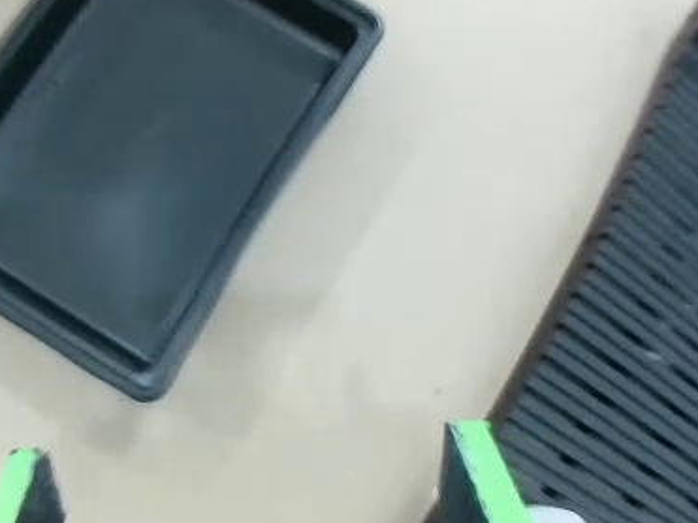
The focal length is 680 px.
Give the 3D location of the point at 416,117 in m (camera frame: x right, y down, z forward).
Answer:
(0.032, -0.067, 0.311)

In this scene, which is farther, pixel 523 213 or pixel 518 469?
pixel 523 213

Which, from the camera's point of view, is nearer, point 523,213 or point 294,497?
point 294,497

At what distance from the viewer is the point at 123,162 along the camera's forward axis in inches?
11.09

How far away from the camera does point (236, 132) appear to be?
0.293 m

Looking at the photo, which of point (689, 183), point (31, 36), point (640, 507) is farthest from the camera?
point (689, 183)

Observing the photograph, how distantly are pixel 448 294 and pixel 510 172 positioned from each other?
67 mm

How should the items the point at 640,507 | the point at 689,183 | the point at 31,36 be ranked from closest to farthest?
the point at 31,36, the point at 640,507, the point at 689,183

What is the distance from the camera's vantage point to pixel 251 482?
27.6 cm

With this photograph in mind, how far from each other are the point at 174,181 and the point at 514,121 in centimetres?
16.4

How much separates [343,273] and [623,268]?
5.13 inches

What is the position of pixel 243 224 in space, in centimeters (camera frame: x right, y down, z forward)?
(-4.1, -1.4, 26.3)

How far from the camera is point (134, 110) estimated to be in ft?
0.936

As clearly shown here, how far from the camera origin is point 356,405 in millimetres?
289

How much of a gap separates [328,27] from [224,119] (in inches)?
2.45

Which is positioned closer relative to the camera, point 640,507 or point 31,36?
point 31,36

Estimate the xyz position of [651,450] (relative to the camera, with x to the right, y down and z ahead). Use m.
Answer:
(0.143, 0.087, 0.290)

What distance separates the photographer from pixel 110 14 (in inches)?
11.34

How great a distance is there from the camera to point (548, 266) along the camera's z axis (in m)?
0.314

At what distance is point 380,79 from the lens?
311mm

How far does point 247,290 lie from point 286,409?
5.3cm

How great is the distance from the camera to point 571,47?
13.18 inches

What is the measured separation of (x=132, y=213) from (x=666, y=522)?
0.940 feet
